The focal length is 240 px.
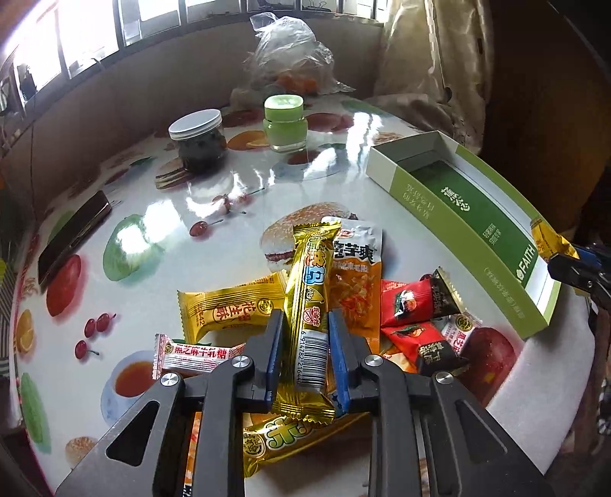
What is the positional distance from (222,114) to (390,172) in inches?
13.77

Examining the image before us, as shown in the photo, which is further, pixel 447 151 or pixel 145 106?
pixel 145 106

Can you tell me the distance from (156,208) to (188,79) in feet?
1.163

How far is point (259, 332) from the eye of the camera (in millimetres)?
152

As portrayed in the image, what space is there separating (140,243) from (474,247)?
1.016ft

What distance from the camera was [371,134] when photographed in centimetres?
30.8

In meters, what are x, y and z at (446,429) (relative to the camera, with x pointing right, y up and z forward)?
(0.040, -0.048, 0.043)

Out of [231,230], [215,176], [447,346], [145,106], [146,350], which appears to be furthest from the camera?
[145,106]

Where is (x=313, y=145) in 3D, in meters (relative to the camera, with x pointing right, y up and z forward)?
(0.013, 0.145, 0.284)

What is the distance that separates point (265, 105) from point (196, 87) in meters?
0.298

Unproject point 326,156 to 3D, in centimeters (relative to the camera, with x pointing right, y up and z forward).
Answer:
(2.8, 12.2, 26.8)

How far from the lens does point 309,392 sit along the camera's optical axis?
0.314 feet

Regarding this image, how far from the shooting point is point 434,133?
0.838ft

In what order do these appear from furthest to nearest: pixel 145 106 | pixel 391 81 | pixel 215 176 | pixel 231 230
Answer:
pixel 391 81 → pixel 145 106 → pixel 215 176 → pixel 231 230

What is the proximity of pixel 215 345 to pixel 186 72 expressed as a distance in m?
0.522

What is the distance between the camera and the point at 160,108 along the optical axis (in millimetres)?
357

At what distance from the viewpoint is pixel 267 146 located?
11.31 inches

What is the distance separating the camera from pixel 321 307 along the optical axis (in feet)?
0.396

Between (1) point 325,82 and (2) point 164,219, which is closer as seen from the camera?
(2) point 164,219

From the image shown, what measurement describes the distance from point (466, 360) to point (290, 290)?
11.3 cm

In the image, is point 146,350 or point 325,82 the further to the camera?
point 325,82

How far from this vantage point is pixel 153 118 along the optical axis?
1.185 ft

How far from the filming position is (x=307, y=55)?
31.3cm
